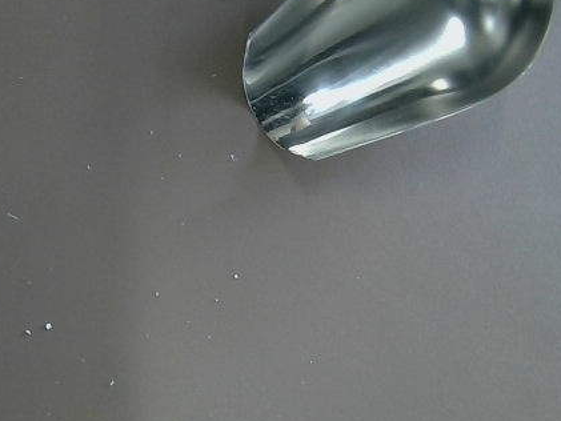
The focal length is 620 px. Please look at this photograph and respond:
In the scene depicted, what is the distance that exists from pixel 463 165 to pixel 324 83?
9.1cm

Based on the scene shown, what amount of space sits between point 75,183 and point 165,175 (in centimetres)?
4.8

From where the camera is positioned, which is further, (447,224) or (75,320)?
(447,224)

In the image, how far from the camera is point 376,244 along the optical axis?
0.339 meters

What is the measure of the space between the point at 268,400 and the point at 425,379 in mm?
88

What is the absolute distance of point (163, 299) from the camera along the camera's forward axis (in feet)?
1.072

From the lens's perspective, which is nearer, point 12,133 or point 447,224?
point 12,133

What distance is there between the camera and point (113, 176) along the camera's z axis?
322 mm

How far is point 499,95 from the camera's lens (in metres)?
0.344

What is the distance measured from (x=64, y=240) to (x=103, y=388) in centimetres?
8.3

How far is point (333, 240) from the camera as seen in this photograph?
0.336m

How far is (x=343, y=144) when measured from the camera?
12.66 inches

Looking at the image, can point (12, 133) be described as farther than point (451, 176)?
No

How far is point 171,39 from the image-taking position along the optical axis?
323 mm

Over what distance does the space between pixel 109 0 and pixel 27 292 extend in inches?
6.28

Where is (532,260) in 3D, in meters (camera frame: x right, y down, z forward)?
(0.138, 0.028, 0.348)

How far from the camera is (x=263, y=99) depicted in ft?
1.053

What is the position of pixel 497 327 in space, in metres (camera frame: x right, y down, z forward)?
(0.120, 0.065, 0.347)

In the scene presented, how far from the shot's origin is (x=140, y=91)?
1.057 ft

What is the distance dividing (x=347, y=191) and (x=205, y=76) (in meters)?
0.097

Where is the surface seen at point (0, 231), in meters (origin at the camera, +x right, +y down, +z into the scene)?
(-0.148, 0.011, 0.316)
